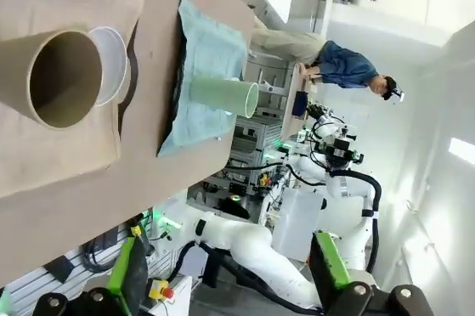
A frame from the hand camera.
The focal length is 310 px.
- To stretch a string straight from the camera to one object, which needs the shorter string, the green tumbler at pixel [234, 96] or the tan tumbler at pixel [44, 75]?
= the tan tumbler
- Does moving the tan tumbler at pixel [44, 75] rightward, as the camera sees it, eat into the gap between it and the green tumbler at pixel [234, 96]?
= yes
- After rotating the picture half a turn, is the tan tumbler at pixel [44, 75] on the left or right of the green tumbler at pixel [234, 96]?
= right
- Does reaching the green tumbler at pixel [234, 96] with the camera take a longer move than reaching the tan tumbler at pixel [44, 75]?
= yes
